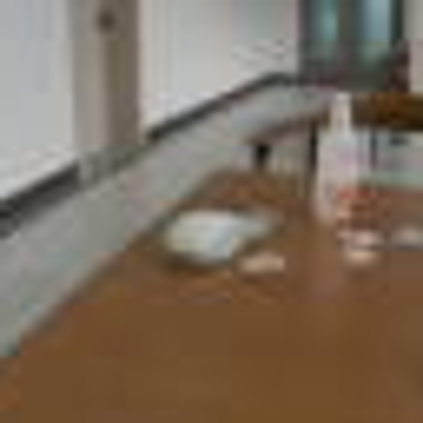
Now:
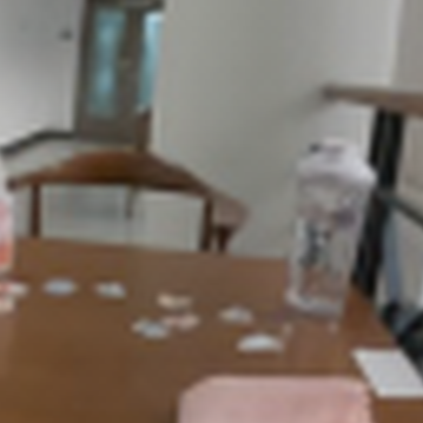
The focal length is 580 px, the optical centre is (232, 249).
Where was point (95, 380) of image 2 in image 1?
out of view
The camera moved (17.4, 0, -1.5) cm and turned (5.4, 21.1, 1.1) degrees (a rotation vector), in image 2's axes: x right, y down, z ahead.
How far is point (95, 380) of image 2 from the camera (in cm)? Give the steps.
In image 1: out of view, so can't triangulate
Depth ≈ 50.7 cm
